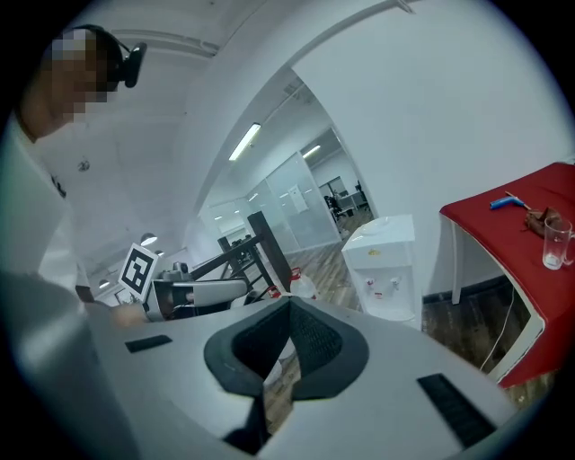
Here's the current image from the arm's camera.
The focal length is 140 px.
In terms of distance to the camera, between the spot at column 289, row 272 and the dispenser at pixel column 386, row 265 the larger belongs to the spot at column 289, row 272.
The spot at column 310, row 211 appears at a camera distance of 322 cm.
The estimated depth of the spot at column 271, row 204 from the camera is 377 cm.
